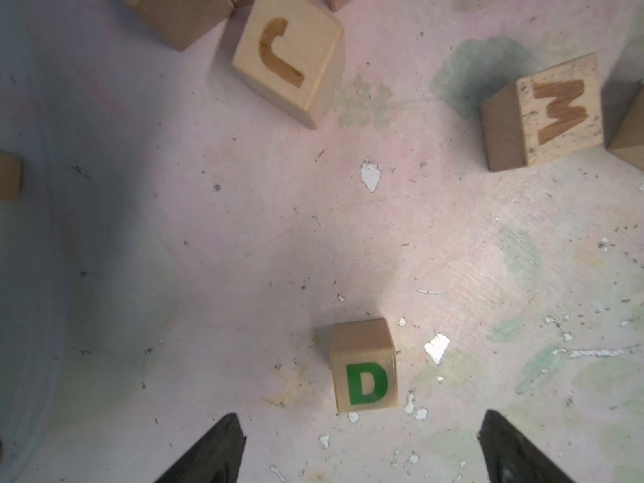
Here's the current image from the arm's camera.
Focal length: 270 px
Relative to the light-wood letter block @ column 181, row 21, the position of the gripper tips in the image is lower.
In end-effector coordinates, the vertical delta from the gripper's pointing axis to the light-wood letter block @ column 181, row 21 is 11.6 cm up.
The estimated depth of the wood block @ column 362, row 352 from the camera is 11.9 cm.
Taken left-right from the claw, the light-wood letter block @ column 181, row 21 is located 6.4 cm left.
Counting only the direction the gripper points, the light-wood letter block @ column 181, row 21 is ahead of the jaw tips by 6.2 cm.
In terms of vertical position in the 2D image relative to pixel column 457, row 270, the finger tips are further down.
